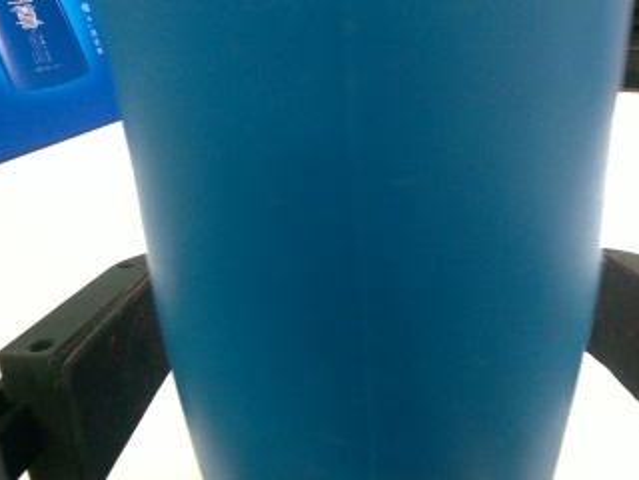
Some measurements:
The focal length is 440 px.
Question: From where the camera stands, is the bottle located at (370, 151) or the spot at pixel (140, 373) closer?
Answer: The bottle located at (370, 151).

Question: Give me the depth of the spot at pixel (224, 139). I need it in centimeters.
Answer: Approx. 4.6 centimetres.

Question: Please verify whether the lens is less than 4 centimetres from the spot at pixel (116, 407). Return a boolean.
Answer: False

Question: Say how far the bottle located at (370, 151) is from the spot at pixel (116, 407). I need it in centimeters.
Answer: Approx. 6.1 centimetres.

Question: Taking depth into account, what's the distance between the spot at pixel (324, 193) and the spot at pixel (406, 197)? I need it in centimeters.
Answer: Approx. 0.8 centimetres.

Question: Compute the depth of the spot at pixel (406, 197) in camera coordinates. I need it in centimeters.
Answer: Approx. 4.4 centimetres.

